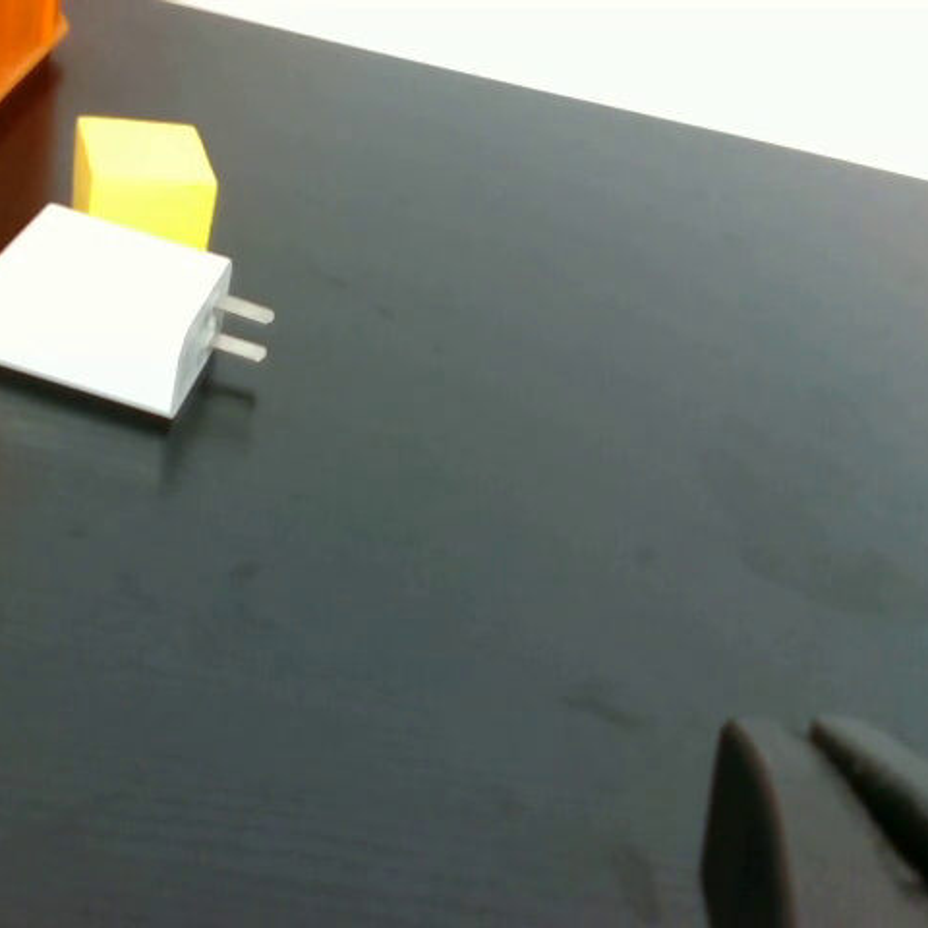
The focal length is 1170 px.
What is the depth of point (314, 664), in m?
0.289
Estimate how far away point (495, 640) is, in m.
0.309
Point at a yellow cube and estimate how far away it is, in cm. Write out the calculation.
Position in the image: (145, 178)
Opposite edges: (74, 175), (217, 189)
Apparent size = sqrt((217 - 74)^2 + (189 - 175)^2) = 144 px
Real size ≈ 4.9 cm
Depth = focal length * real size / apparent size = 1170 * 4.9 / 144 = 39.8 cm
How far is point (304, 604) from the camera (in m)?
0.302
